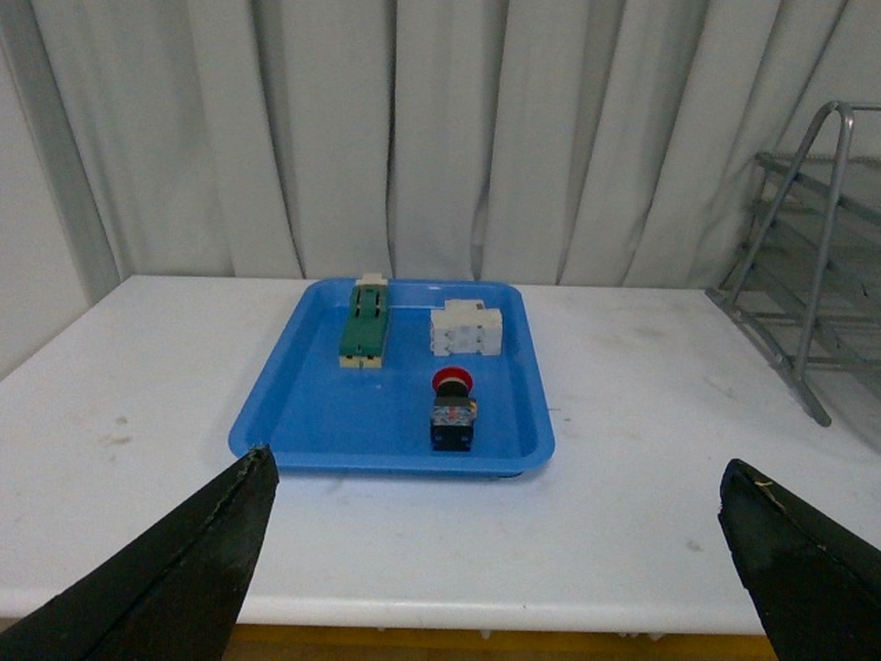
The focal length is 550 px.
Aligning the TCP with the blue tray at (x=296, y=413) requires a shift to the left.
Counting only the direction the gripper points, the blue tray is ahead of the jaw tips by 12.9 inches.
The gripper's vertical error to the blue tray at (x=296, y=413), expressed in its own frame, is 9.6 inches down.
